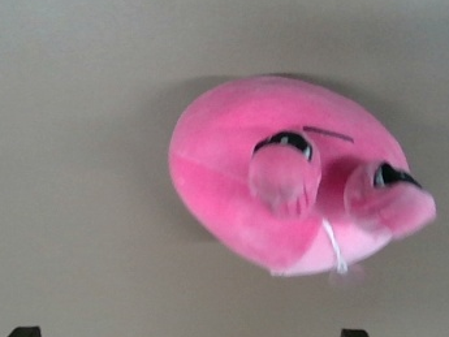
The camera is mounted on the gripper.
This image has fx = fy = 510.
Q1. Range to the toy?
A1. In this image, the depth of the toy is roughly 10.9 in.

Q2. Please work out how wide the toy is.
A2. Width-wise, the toy comes in at 5.8 in.

